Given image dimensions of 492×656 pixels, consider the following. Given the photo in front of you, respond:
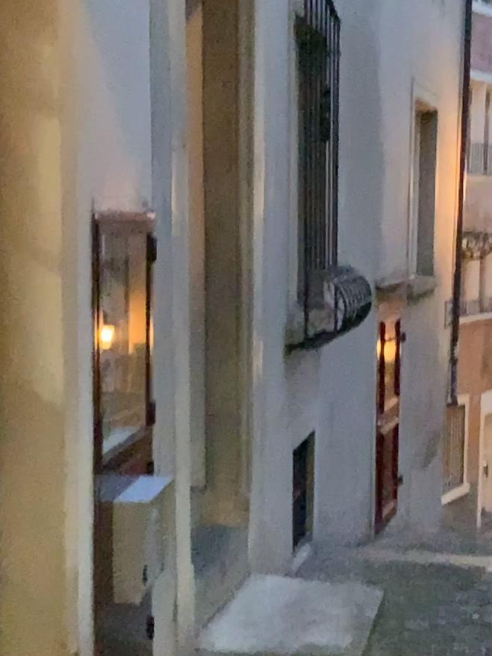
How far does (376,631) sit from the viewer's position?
463cm

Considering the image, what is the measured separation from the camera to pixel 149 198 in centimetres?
377

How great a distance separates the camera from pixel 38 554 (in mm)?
3053

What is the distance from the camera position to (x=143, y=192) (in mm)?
3725

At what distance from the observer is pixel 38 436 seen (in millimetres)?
3039

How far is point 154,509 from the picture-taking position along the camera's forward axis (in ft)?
12.5

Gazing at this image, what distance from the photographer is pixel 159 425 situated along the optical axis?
3874 millimetres

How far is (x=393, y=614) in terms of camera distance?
15.9ft

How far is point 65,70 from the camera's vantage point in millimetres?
2995
